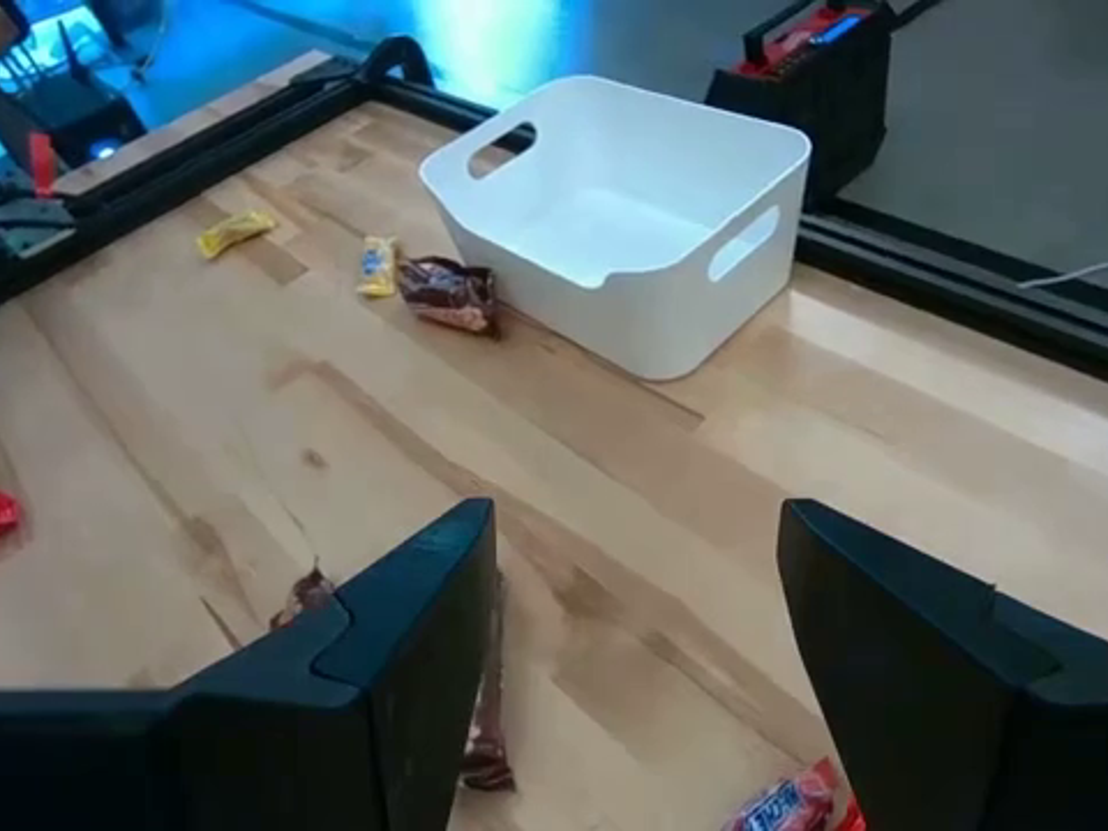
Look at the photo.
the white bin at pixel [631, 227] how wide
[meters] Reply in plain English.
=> The breadth of the white bin at pixel [631, 227] is about 0.218 meters.
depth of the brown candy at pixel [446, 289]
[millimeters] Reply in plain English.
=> The z-distance from the camera to the brown candy at pixel [446, 289] is 437 millimeters.
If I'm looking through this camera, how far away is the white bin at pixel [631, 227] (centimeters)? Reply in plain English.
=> Along the camera's viewing axis, the white bin at pixel [631, 227] is 48.8 centimeters out.
